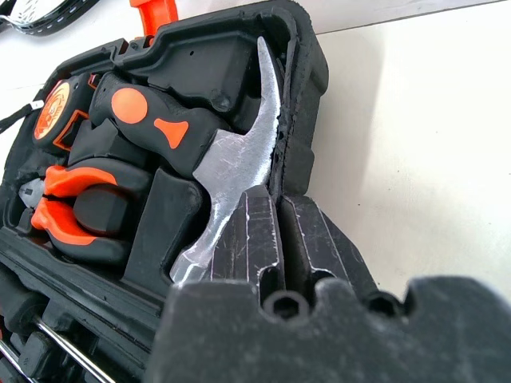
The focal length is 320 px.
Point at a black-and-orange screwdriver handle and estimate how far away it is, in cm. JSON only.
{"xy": [176, 132], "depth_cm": 14.2}
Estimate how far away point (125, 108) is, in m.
0.165
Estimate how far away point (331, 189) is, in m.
0.129
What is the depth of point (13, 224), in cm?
21.4
